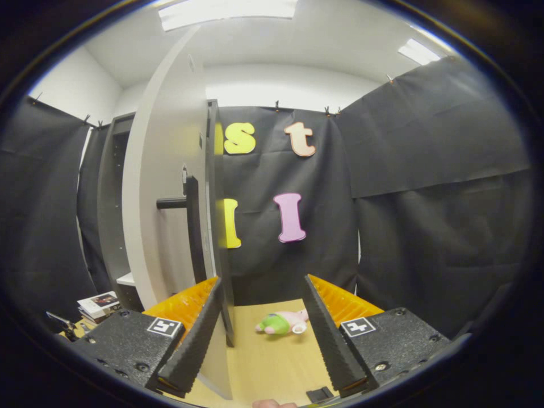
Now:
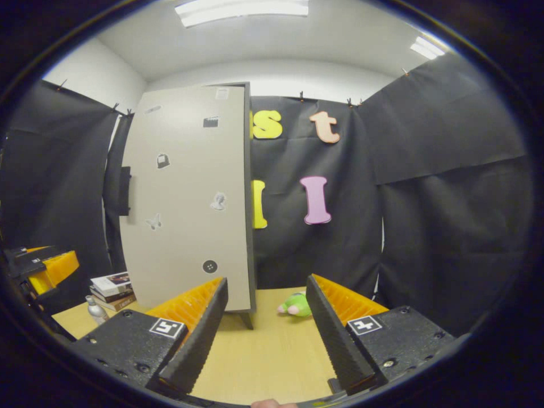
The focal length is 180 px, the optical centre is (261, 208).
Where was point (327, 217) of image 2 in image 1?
[302, 235]
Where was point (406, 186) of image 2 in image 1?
[383, 200]
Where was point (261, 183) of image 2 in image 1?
[233, 202]
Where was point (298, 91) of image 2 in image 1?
[273, 100]
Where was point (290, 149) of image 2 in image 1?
[263, 164]
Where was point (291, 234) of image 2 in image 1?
[265, 252]
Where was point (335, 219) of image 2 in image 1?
[310, 235]
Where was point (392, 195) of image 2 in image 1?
[368, 209]
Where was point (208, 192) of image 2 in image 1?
moved
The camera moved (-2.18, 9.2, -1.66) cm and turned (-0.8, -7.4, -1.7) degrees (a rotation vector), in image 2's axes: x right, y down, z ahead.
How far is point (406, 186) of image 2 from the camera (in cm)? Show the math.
In image 1: (383, 200)
Lens distortion: too large to triangulate
Depth by eye: about 69.3 cm
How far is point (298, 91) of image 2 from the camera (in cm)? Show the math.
In image 1: (273, 100)
Lens distortion: too large to triangulate
Depth by eye: about 99.0 cm
